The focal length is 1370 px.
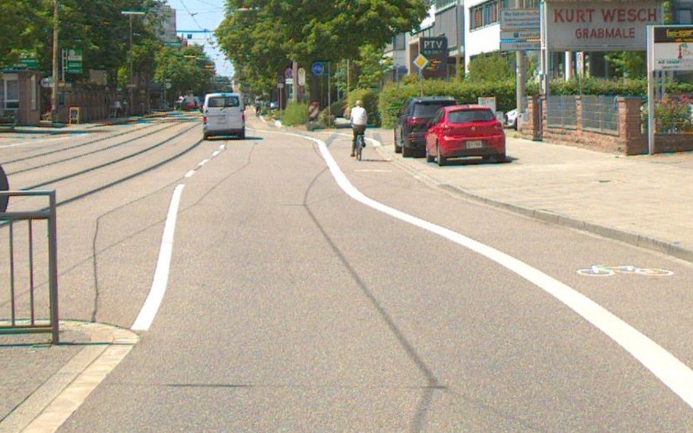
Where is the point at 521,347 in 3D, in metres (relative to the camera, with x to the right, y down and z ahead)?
(1.07, 0.76, 8.40)

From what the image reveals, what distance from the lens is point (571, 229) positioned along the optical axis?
1630cm

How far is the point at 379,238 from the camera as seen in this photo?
15.4 metres

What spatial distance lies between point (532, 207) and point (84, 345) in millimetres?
11972

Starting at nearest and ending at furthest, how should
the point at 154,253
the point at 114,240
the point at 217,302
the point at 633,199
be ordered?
the point at 217,302 < the point at 154,253 < the point at 114,240 < the point at 633,199

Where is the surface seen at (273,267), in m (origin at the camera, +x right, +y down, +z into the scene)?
(-0.65, 0.43, 12.41)

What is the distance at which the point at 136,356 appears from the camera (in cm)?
816

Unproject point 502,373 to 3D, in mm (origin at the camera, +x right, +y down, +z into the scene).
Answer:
(866, 827, 7697)

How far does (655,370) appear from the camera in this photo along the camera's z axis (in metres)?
7.75

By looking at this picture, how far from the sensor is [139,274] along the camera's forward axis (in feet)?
39.6

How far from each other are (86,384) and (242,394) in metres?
0.84

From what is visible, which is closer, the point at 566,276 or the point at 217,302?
the point at 217,302

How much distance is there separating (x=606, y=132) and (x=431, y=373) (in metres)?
27.8

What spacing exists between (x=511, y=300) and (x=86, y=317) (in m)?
3.18

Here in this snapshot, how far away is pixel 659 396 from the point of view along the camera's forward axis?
7.13 meters

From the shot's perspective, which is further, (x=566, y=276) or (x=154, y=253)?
(x=154, y=253)

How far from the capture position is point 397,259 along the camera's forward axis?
13251 millimetres

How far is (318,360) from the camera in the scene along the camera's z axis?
802 cm

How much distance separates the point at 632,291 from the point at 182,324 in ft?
12.3

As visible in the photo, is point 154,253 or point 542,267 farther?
point 154,253

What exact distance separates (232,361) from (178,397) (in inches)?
39.3

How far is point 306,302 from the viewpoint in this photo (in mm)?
10299

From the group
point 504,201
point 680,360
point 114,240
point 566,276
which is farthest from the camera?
point 504,201
